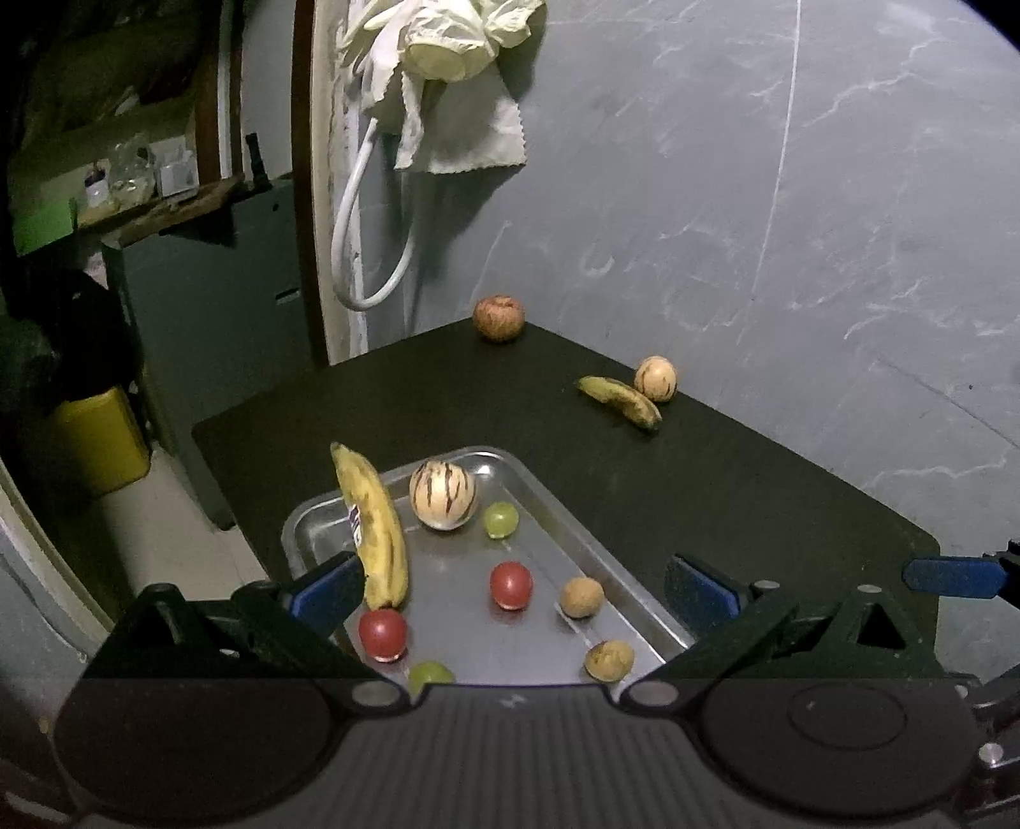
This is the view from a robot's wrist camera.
Quick one: tapping the pale striped round fruit at pixel 444,490 to move it farther from the banana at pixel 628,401. right or left side, as seen in the image? Answer: right
In a photo editor, should I drag the pale striped round fruit at pixel 444,490 right or left to bring it horizontally closer to the banana? Answer: right
Relative to the banana, does the pale striped round fruit at pixel 444,490 belong to the foreground or the background of the shot? Answer: the foreground
